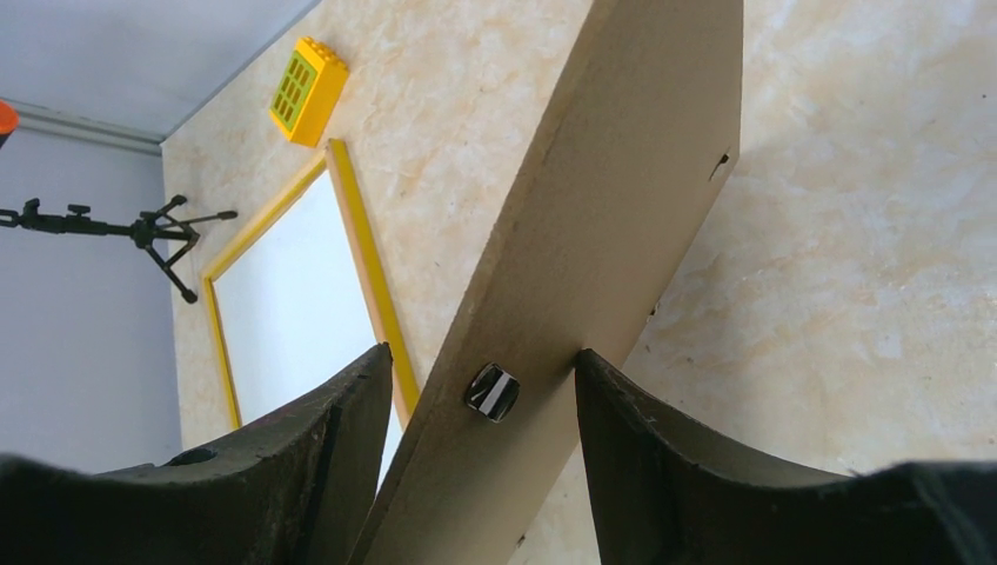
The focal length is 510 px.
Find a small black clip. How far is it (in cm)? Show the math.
Location: (492, 392)
Endpoints: (480, 412), (507, 372)
Size in the image = √((507 - 480)² + (412 - 372)²) = 48 px
Physical size ≈ 1.0 cm
Distance from the camera = focal length × physical size / size in the image = 510 × 1.0 / 48 = 10.6 cm
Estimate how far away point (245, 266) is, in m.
0.665
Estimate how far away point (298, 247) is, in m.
0.594
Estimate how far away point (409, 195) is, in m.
0.491
